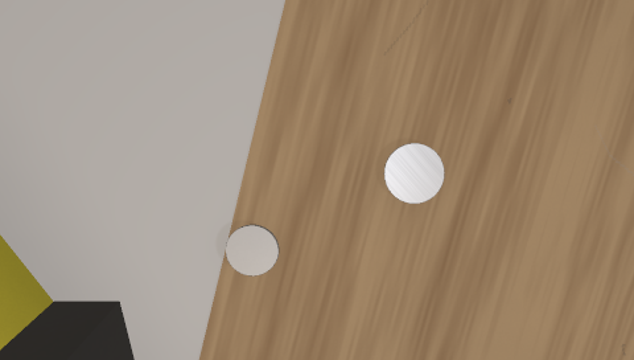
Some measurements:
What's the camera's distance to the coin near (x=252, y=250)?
~0.202 metres.
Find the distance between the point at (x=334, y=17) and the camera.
~0.194 metres.
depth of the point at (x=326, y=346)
~0.204 metres.
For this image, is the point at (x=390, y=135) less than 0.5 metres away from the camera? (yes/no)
Yes.
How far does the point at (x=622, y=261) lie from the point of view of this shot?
~0.190 metres.
